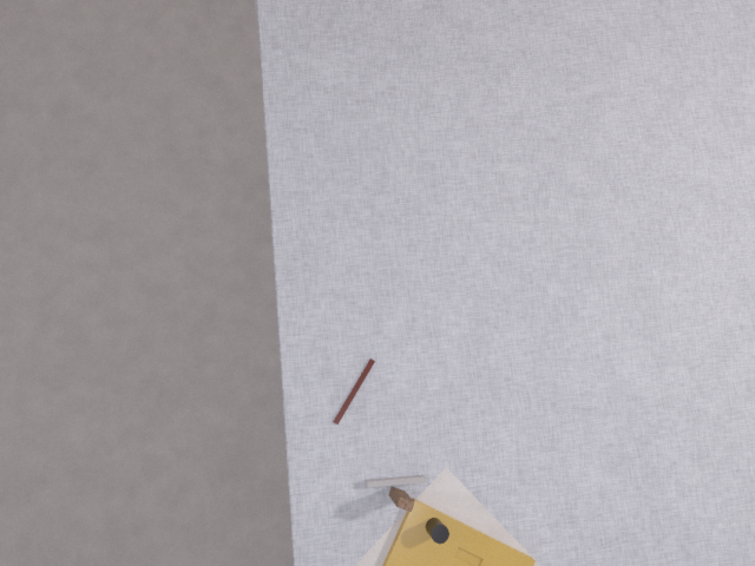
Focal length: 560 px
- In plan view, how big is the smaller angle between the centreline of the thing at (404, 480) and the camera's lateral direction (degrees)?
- Approx. 3 degrees.
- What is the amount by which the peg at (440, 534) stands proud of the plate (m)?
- Approx. 0.042 m.
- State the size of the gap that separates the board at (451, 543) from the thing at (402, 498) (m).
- Approx. 0.014 m.
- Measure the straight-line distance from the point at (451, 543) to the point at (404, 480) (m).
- Approx. 0.119 m.
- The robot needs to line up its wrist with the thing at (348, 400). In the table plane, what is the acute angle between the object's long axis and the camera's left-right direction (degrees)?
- Approx. 59 degrees.
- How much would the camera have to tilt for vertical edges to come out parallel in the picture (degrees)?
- Approx. 78 degrees.
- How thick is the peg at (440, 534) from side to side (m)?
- Approx. 0.027 m.
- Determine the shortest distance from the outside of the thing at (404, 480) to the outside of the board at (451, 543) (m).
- Approx. 0.024 m.
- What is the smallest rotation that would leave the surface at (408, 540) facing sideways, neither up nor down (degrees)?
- Approx. 90 degrees.
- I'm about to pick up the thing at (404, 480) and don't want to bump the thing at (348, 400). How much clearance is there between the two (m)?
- Approx. 0.095 m.
